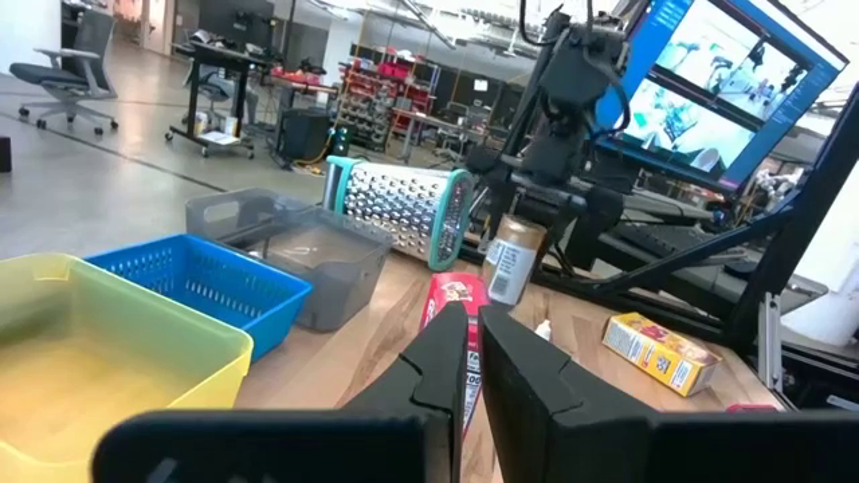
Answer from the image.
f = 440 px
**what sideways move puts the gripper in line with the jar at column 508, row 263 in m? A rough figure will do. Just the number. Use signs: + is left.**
-0.08

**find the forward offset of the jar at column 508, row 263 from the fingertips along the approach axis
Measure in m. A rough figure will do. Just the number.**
0.38

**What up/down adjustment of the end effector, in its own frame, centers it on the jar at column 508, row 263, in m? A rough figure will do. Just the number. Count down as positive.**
0.14

